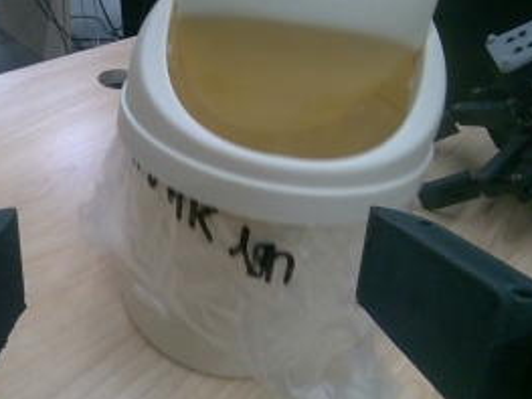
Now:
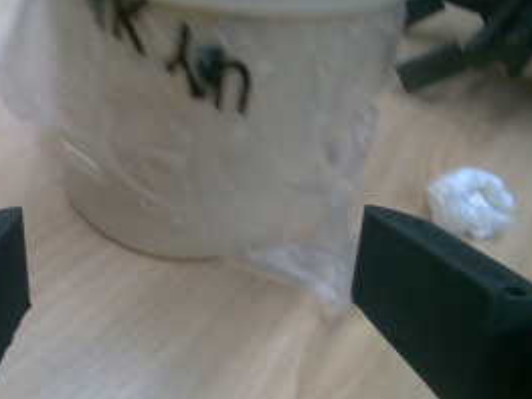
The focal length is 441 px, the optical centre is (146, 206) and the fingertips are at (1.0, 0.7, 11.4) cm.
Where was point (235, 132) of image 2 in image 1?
[280, 297]
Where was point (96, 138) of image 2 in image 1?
[165, 289]
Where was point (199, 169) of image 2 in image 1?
[251, 324]
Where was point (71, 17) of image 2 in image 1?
[154, 203]
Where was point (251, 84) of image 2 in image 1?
[294, 265]
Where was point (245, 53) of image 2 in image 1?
[291, 245]
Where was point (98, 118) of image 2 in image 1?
[169, 275]
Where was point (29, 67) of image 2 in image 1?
[112, 224]
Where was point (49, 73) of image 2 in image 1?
[129, 233]
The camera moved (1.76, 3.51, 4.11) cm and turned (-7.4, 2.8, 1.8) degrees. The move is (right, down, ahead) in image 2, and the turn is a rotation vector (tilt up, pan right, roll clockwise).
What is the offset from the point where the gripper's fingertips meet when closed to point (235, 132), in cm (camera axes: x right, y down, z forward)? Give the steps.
Same point in image 1: (280, 297)
Lens distortion: small
Corrected for the turn = (280, 297) rotated by (7.4, -2.8, -1.8) degrees = (256, 234)
Shift in y = 234 - 132 = 102 px
Pixels from centre = 234 - 206 = 28 px
Depth = (focal length * move down - pixels from centre * move ahead) / shift = (441 * 3.51 - 28 * 4.11) / 102 = (1547.91 - 115.08) / 102 = 1432.83 / 102 = 14.0 cm
Right of the camera = (x - centre x) * depth / focal length = (235 - 146) * 14.0 / 441 = 2.8 cm
Down from the camera = (y - centre y) * depth / focal length = (132 - 206) * 14.0 / 441 = -2.3 cm
From the fingertips = (right, down, depth) - fingertips = (2.8, -2.3, 14.0) - (1.0, 0.7, 11.4) = (1.8, -3.0, 2.6) cm
Is that point where the fingertips would close? no
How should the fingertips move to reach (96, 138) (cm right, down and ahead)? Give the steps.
Same point in image 1: (165, 289)
Lens distortion: small
Corrected for the turn = (165, 289) rotated by (7.4, -2.8, -1.8) degrees = (145, 231)
Shift in y = 231 - 138 = 93 px
Pixels from centre = 231 - 206 = 25 px
Depth = (focal length * move down - pixels from centre * move ahead) / shift = (441 * 3.51 - 25 * 4.11) / 93 = (1547.91 - 102.75) / 93 = 1445.16 / 93 = 15.5 cm
Right of the camera = (x - centre x) * depth / focal length = (96 - 146) * 15.5 / 441 = -1.8 cm
Down from the camera = (y - centre y) * depth / focal length = (138 - 206) * 15.5 / 441 = -2.4 cm
From the fingertips = (right, down, depth) - fingertips = (-1.8, -2.4, 15.5) - (1.0, 0.7, 11.4) = (-2.8, -3.1, 4.1) cm
Is that point where the fingertips would close? no
